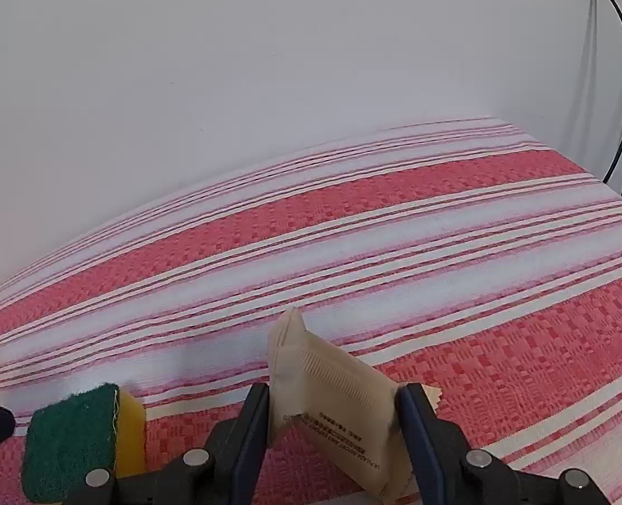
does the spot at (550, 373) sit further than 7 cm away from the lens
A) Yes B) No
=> A)
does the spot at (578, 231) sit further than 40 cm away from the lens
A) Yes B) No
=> B)
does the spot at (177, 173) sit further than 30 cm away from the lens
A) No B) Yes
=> B)
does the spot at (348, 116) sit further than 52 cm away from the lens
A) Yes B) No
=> B)
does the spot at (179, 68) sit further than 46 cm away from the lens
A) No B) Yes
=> A)
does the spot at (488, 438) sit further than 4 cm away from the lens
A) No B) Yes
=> B)
